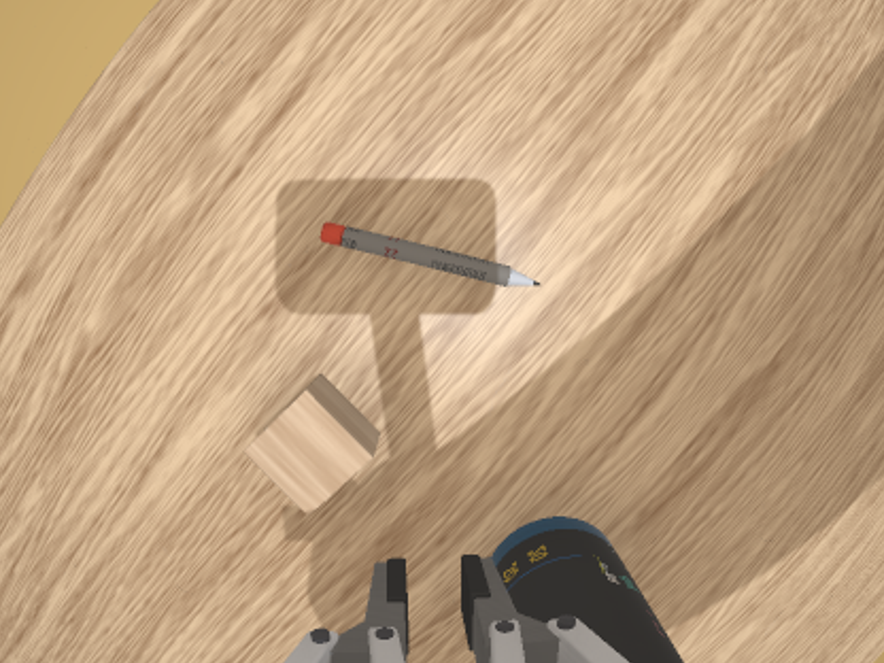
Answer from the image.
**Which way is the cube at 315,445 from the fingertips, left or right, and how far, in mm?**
My estimate is 43mm to the left.

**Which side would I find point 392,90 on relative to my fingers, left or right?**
I'd say left.

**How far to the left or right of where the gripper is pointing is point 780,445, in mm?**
192mm to the right, approximately.

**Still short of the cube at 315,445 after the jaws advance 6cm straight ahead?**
yes

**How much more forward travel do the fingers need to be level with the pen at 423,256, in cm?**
Around 10.8cm forward.

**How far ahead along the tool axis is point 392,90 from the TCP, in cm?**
12.0cm in the pointing direction.

